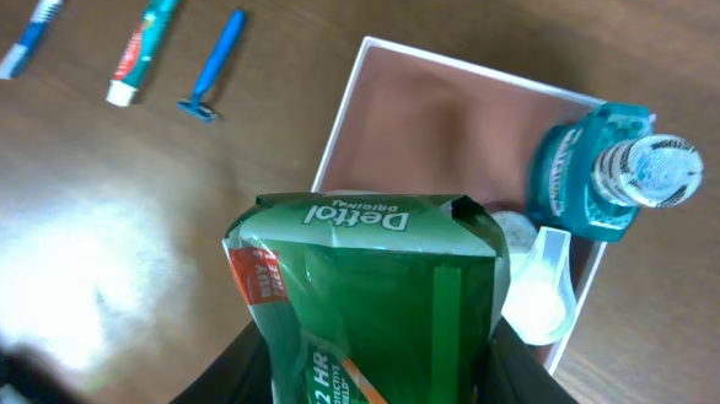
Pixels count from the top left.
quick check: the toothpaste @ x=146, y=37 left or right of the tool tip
left

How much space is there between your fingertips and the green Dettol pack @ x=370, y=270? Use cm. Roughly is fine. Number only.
3

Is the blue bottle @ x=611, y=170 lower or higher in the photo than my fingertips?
higher

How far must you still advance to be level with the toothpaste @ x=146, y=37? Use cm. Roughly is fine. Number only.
36

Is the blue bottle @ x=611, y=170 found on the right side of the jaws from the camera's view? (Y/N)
Y

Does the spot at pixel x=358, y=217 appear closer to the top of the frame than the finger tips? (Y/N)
Y

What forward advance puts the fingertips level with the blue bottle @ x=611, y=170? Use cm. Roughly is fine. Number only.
10

